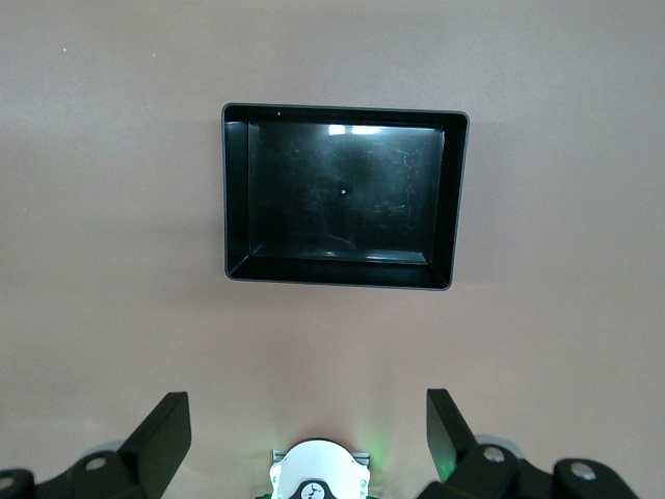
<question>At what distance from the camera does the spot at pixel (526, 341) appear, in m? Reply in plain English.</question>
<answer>From the viewpoint of this photo, the spot at pixel (526, 341) is 0.683 m away.</answer>
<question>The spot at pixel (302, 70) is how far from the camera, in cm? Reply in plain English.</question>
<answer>The spot at pixel (302, 70) sits 59.9 cm from the camera.</answer>
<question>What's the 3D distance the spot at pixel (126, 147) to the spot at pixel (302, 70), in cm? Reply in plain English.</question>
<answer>As the crow flies, the spot at pixel (126, 147) to the spot at pixel (302, 70) is 30.7 cm.</answer>
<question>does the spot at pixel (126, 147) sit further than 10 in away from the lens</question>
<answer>Yes.</answer>
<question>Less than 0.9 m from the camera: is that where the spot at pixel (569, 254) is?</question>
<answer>Yes.</answer>
